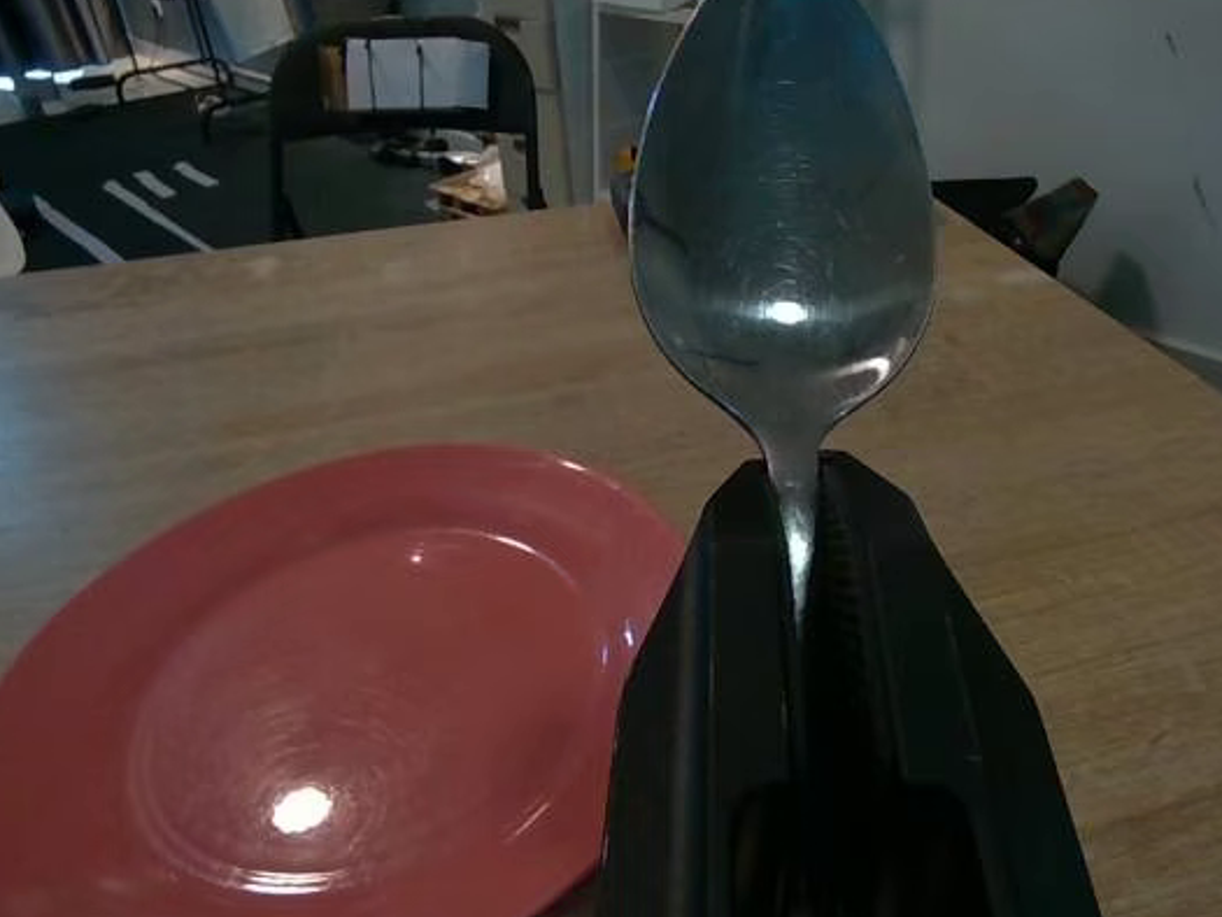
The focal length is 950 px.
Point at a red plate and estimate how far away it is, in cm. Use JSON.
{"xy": [324, 713], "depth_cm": 28.0}
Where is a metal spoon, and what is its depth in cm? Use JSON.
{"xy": [780, 229], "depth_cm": 12.3}
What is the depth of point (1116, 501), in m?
0.366
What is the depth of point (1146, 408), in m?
0.424
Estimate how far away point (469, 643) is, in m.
0.303
